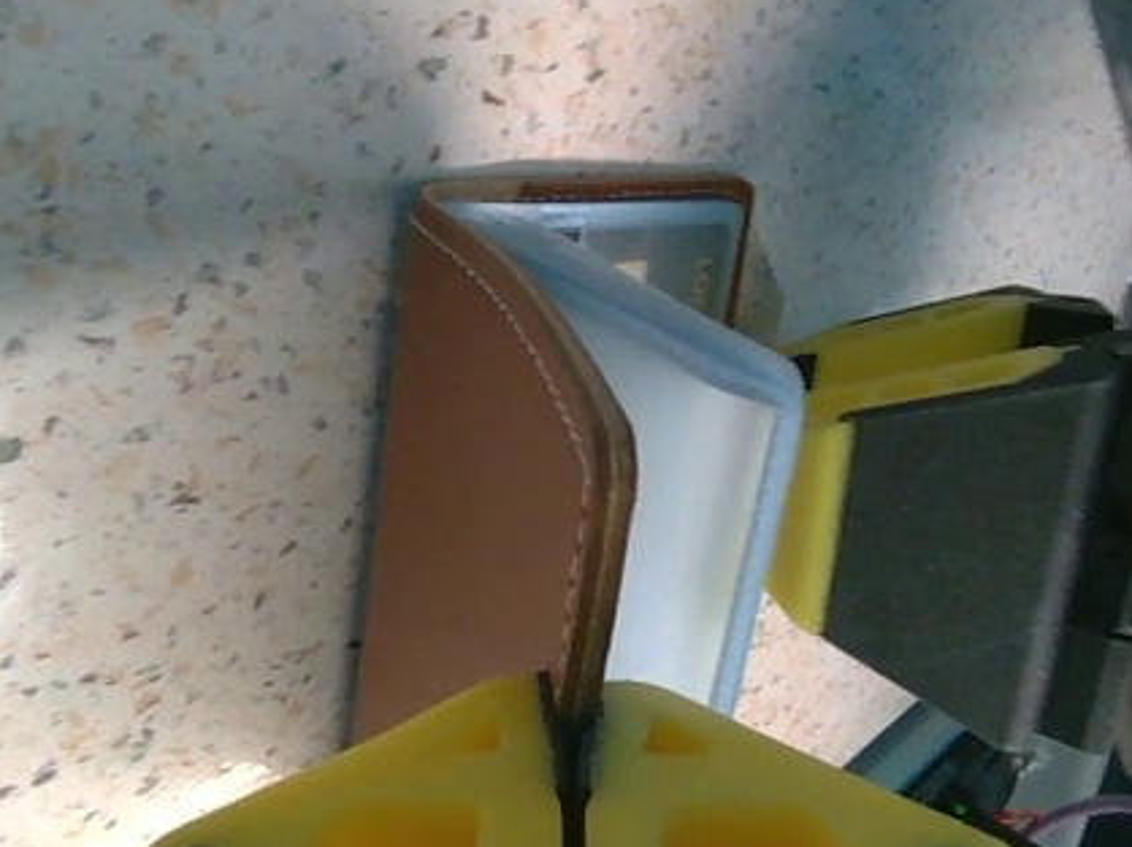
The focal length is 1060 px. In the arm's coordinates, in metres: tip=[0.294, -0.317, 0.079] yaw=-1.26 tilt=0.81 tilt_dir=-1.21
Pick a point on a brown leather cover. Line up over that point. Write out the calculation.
Brown leather cover: pixel (510, 474)
Going straight down, the gripper lands at: (197, 463)
Gap right in the image: about 0.016 m
Gap up in the image: about 0.010 m
Image right, in the arm's axes = (cos(yaw), sin(yaw)) = (cos(-1.26), sin(-1.26)) = (0.306, -0.952)
Image up, in the arm's axes = (-sin(yaw), cos(yaw)) = (0.952, 0.306)
Move = gap right * image right + gap up * image up = 0.016 * (0.306, -0.952) + 0.010 * (0.952, 0.306) = (0.014, -0.012) m
Target = tip + move = (0.294, -0.317) + (0.014, -0.012) = (0.308, -0.329) m
Distance to move = sqrt(0.014^2 + (-0.012)^2) = 0.018 m
Lined up already (within 0.02 m)? 0.018 < 0.02, so yes
